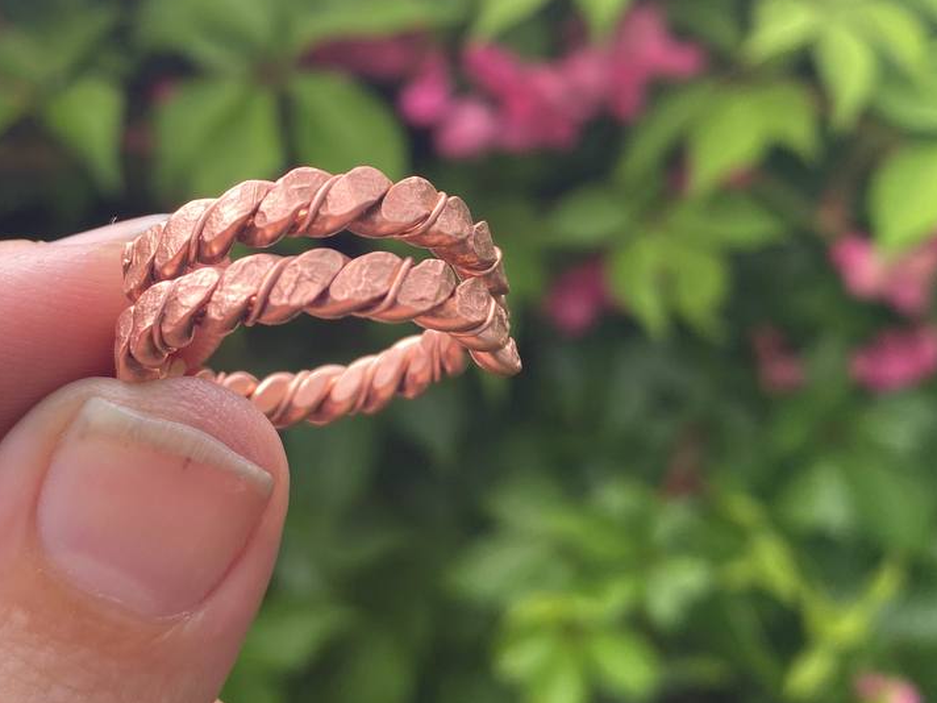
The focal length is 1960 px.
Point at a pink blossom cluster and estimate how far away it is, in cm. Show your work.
Pixel: (546, 88)
Opposite edges: (408, 119), (702, 52)
Span in pixels = sqrt((702 - 408)^2 + (119 - 52)^2) = 302 px
Actual span: about 8.8 cm
Depth = focal length * actual span / span in pixels = 1960 * 8.8 / 302 = 57.1 cm
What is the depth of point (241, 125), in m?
0.548
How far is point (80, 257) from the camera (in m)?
0.351
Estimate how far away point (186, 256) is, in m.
0.320
